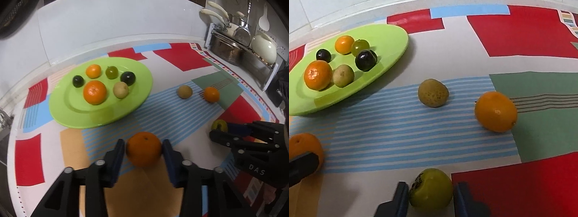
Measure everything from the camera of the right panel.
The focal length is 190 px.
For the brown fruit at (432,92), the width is 2.9 centimeters.
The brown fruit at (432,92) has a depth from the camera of 16.1 centimeters.
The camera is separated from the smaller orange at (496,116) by 13.6 centimeters.
